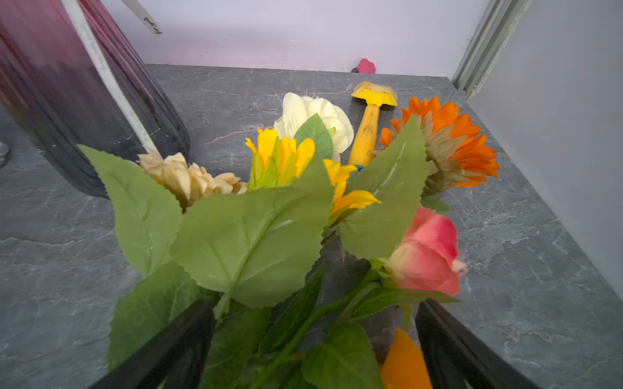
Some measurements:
From the point of view of a person staring straight into this camera, is the purple vase toward their left or right?
right

Seen from the camera, which direction should I sweep my arm to get from the pink rose @ [422, 266] over to the purple vase: right or left?
left

Suppose another picture is butted against this photo's left edge. Is the pink rose @ [422, 266] nearer that shared border than the opposite edge?
no

If the gripper ignored the item closer to the image's top edge, which of the purple vase or the pink rose @ [422, 266] would it pick?
the pink rose

